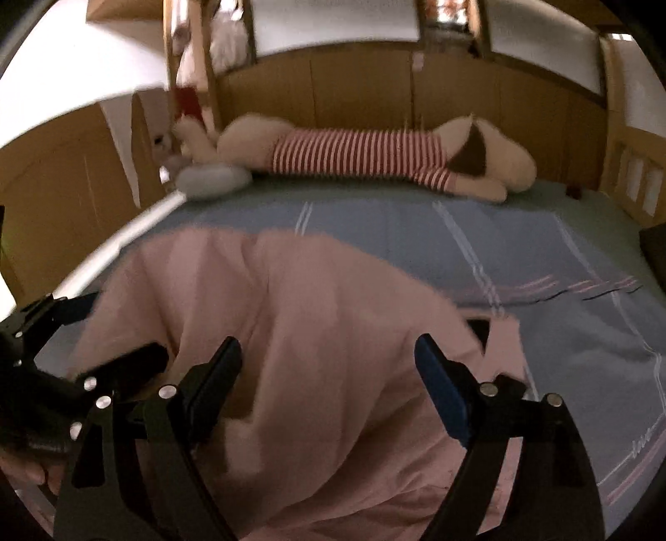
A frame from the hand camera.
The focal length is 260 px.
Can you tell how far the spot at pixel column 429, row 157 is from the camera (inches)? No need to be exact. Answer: around 25 in
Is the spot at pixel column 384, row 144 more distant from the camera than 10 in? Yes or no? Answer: yes
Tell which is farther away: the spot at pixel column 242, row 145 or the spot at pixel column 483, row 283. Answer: the spot at pixel column 242, row 145
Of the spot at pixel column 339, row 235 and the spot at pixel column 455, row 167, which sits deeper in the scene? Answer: the spot at pixel column 455, row 167
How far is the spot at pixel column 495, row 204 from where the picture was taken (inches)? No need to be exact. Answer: around 21 in
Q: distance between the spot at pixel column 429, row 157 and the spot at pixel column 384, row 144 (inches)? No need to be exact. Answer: around 5 in
